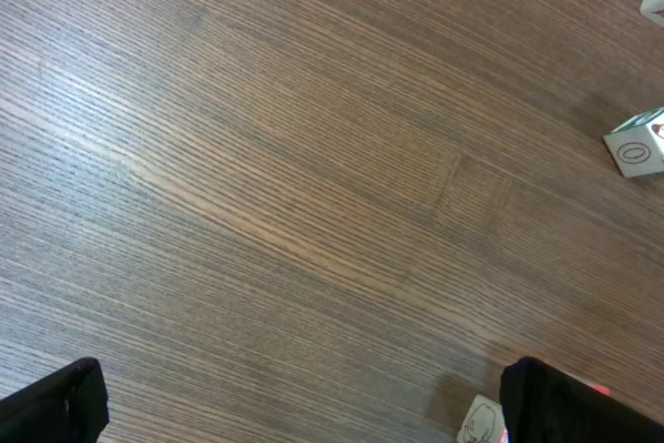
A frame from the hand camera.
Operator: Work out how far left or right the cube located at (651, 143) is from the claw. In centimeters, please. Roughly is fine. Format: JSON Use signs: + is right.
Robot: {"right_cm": 20}
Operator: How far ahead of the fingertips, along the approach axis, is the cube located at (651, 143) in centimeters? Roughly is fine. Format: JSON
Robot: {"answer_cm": 17}
